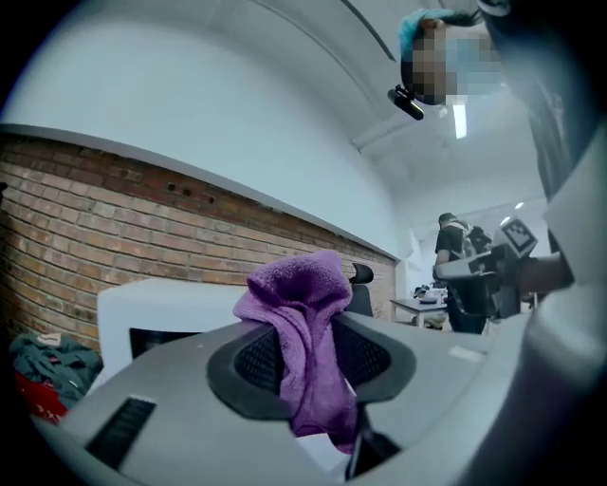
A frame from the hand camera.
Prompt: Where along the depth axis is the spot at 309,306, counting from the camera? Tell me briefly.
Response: Estimated at 0.3 feet.

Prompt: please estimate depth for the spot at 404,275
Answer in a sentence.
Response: It's about 7.5 feet away.

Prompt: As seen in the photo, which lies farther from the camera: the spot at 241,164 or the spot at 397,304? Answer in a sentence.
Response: The spot at 397,304 is farther.

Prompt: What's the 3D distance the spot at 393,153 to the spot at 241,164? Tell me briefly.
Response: Approximately 8.4 feet.

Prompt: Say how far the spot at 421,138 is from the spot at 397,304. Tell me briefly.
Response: Around 8.2 feet, point to point.

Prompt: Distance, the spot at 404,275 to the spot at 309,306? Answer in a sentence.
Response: I get 9.5 feet.

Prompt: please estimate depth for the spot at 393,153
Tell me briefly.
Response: About 6.6 feet.

